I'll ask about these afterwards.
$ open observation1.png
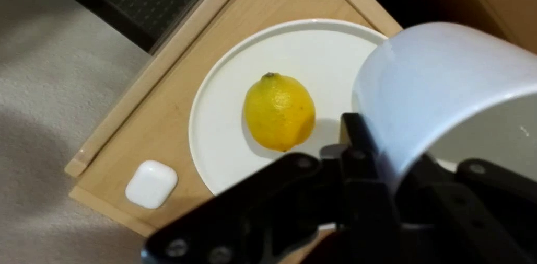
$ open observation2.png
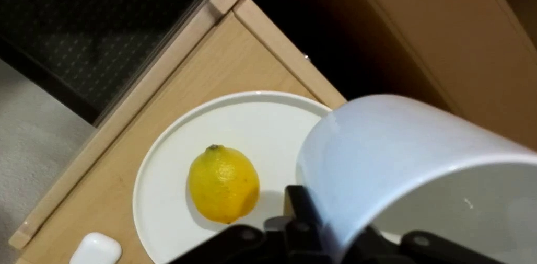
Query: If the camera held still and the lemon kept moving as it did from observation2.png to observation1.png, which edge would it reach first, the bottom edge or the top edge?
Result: The top edge.
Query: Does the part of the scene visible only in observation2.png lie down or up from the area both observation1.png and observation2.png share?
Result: Up.
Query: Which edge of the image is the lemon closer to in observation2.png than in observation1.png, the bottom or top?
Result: Bottom.
